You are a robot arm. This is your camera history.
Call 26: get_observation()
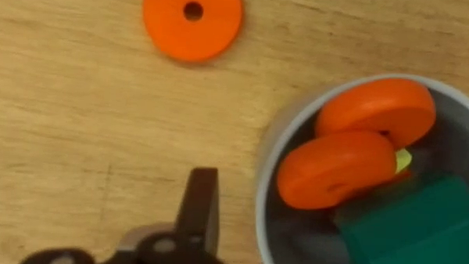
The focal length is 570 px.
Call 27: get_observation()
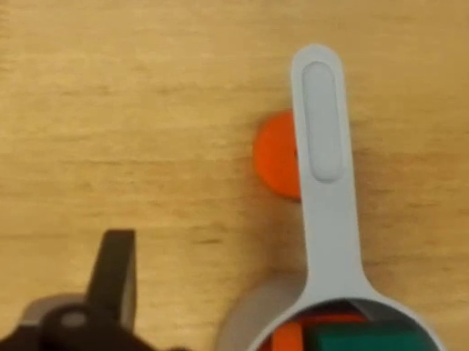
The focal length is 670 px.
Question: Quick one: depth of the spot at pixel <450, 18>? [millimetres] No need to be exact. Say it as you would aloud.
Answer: Two hundred ninety-eight millimetres

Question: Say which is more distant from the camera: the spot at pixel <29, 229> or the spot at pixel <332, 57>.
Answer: The spot at pixel <29, 229>

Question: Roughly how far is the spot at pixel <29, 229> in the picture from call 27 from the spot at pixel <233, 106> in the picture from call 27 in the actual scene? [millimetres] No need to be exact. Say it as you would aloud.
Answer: Ninety-nine millimetres

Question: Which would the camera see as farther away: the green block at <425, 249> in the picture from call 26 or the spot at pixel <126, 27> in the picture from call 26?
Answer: The spot at pixel <126, 27> in the picture from call 26

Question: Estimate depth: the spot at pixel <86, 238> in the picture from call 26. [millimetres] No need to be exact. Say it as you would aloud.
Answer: Two hundred thirty-two millimetres

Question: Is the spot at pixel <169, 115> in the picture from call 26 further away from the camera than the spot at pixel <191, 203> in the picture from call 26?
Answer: Yes

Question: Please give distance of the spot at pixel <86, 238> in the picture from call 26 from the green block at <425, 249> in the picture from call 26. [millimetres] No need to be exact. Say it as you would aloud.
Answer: One hundred thirty-one millimetres

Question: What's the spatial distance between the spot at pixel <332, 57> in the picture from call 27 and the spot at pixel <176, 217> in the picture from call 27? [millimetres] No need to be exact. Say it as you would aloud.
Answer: Ninety-six millimetres

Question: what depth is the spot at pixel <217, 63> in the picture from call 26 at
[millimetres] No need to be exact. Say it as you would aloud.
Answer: Two hundred twenty-five millimetres

